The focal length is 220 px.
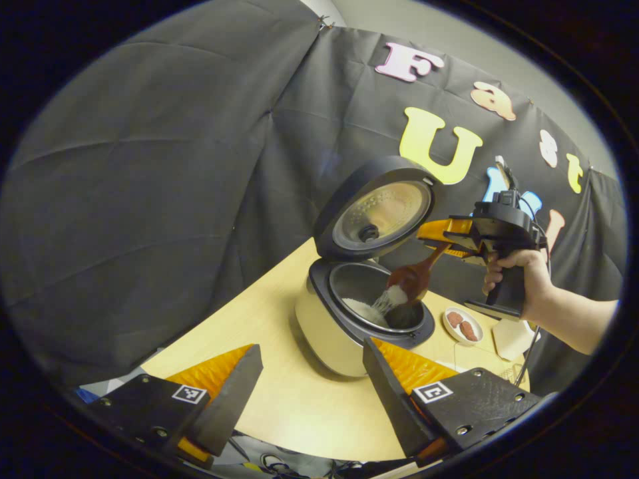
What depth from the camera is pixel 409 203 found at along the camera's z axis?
0.396 m

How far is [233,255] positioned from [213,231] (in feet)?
0.764

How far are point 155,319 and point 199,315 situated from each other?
250mm

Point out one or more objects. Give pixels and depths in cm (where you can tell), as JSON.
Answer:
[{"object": "wooden spoon", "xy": [412, 279], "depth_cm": 37.9}, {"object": "white holder", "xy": [510, 339]}, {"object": "rice cooker", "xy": [337, 332], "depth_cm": 29.8}, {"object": "wooden table", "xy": [257, 332], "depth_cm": 37.6}]

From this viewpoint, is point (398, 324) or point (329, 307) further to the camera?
point (398, 324)

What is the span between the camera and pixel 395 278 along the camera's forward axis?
0.411 metres

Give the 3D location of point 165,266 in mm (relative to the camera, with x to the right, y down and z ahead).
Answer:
(-550, 106, 612)

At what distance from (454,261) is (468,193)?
35.0cm

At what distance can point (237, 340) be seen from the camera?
0.338m

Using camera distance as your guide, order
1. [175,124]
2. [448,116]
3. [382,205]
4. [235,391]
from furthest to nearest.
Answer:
[448,116] → [175,124] → [382,205] → [235,391]

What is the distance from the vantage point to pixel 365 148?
788 millimetres

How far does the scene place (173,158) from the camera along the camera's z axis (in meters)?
0.489

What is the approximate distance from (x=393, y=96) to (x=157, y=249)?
114.9 centimetres

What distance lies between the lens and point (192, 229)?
2.203 ft

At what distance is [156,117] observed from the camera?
0.361 meters

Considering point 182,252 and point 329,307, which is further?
point 182,252

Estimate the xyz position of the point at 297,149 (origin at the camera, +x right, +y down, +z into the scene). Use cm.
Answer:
(-8.7, -43.0, 81.6)

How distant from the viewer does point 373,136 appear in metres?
0.765
